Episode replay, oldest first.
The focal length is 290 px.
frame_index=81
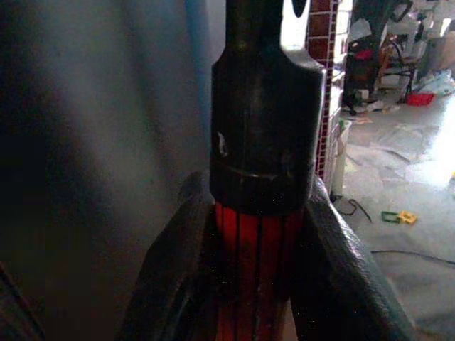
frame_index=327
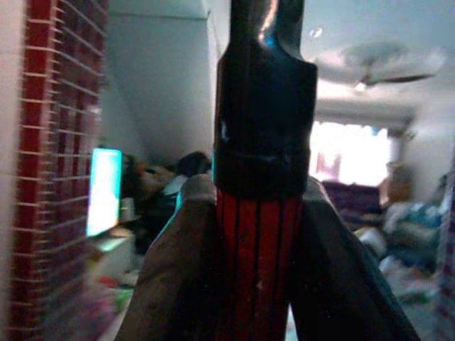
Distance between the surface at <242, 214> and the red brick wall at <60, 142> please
0.638 m
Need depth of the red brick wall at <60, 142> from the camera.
0.593 m
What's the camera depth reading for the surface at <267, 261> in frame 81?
0.067 m
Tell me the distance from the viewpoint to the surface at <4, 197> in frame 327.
0.557 m
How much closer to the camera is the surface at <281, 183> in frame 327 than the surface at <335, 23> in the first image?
0.568 m
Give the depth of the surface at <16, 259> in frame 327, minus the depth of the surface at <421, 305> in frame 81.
-0.347 m
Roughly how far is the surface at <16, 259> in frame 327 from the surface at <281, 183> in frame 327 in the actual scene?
0.684 m
